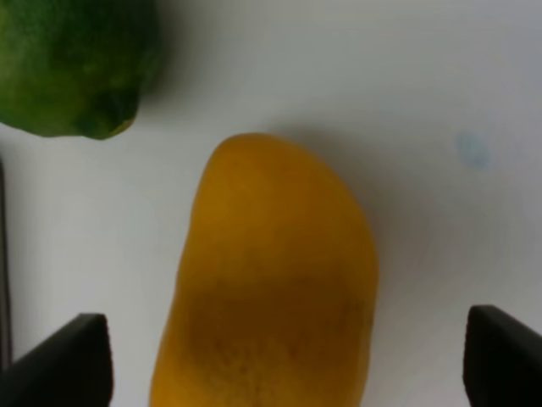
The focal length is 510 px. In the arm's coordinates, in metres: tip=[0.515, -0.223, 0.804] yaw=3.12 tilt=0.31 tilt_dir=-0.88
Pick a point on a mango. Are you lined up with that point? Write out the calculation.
Mango: pixel (271, 281)
Going straight down, the gripper lands at: (292, 311)
Offset right in the picture ≈ -0.005 m
Offset up in the picture ≈ 0.007 m
Picture right, in the arm's axes = (cos(yaw), sin(yaw)) = (cos(3.12), sin(3.12)) = (-1.000, 0.022)
Picture up, in the arm's axes = (-sin(yaw), cos(yaw)) = (-0.022, -1.000)
Move = offset right × picture right + offset up × picture up = -0.005 × (-1.000, 0.022) + 0.007 × (-0.022, -1.000) = (0.005, -0.007) m
Goal = tip + move = (0.515, -0.223) + (0.005, -0.007) = (0.520, -0.230) m
Length of the move = √(0.005² + (-0.007)²) = 0.009 m
Lined up (within 0.02 m)? 0.009 < 0.02, so yes
